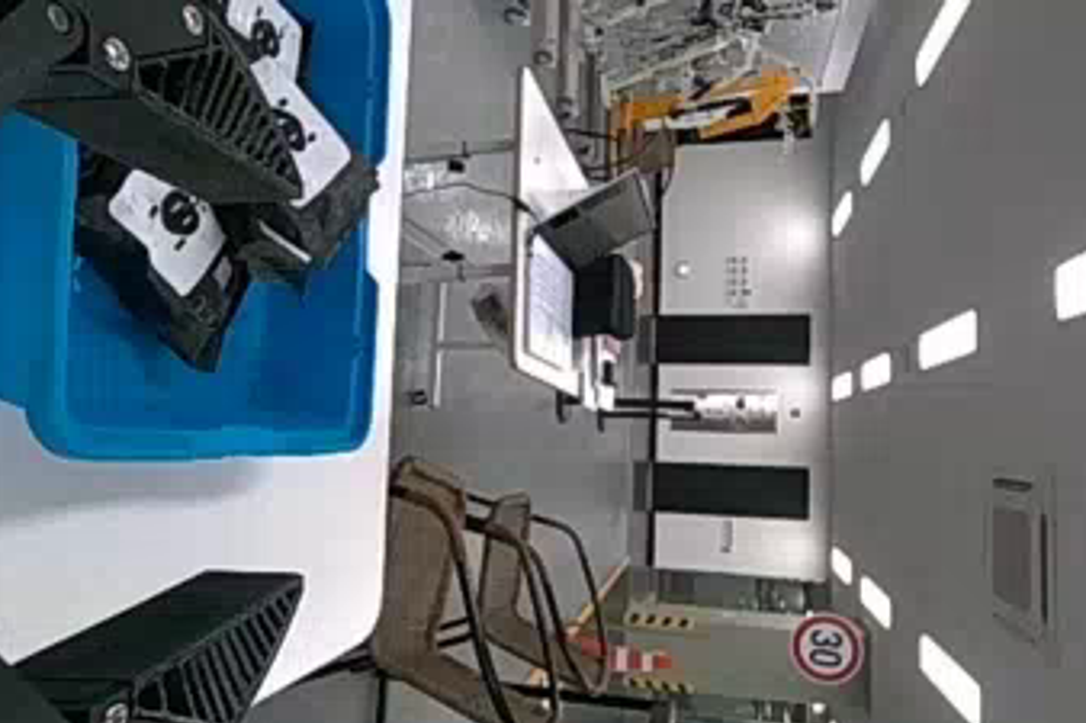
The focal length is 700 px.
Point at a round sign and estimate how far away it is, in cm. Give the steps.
Location: (830, 637)
Opposite edges: (792, 649), (862, 649)
Size in the image = 862 - 792 = 70 px
Actual size ≈ 44.8 cm
Depth = focal length × actual size / size in the image = 700 × 44.8 / 70 = 448.0 cm
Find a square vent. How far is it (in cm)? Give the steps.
Location: (1023, 525)
Opposite edges: (1021, 477), (1021, 634)
Size in the image = 634 - 477 = 157 px
Actual size ≈ 84.0 cm
Depth = focal length × actual size / size in the image = 700 × 84.0 / 157 = 374.5 cm
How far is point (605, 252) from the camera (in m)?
1.645
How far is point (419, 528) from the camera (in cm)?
156.3
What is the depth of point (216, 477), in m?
0.458
